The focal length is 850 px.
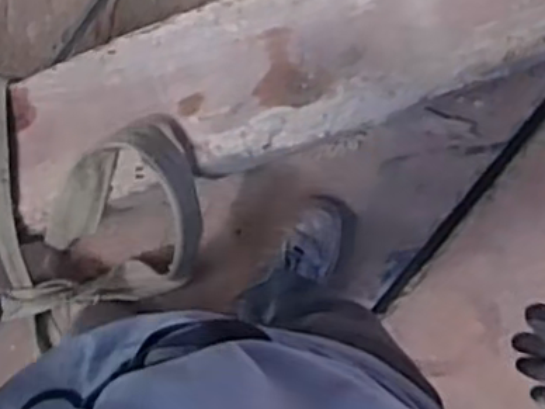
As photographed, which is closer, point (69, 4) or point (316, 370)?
point (316, 370)

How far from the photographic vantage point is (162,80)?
1310 mm

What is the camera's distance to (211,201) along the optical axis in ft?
4.682

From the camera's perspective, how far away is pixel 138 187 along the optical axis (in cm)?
133.3

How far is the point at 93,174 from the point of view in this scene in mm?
1297

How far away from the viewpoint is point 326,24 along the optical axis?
1293mm

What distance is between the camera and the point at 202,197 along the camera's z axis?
1428 mm

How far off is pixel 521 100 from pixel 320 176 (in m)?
0.341

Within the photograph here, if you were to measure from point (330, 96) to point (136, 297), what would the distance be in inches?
18.17

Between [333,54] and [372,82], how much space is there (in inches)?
2.80

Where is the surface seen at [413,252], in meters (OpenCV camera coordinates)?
(0.225, 0.077, 1.482)

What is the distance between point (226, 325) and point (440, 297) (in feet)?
3.223

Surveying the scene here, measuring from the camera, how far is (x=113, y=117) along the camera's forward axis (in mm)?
1311

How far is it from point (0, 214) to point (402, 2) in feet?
2.306

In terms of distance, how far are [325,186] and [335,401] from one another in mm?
1045

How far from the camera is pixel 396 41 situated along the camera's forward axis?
1293mm

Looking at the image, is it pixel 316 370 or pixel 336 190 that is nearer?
pixel 316 370

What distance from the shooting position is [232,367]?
454 mm

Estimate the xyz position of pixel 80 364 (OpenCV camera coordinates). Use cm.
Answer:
(-14.1, 11.8, 61.4)

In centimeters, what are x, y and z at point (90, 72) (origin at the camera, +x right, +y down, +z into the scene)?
(-29.2, -21.3, 132.9)

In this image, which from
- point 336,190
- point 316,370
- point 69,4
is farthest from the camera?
point 69,4

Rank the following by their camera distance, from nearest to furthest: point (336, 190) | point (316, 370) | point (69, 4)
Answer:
point (316, 370)
point (336, 190)
point (69, 4)
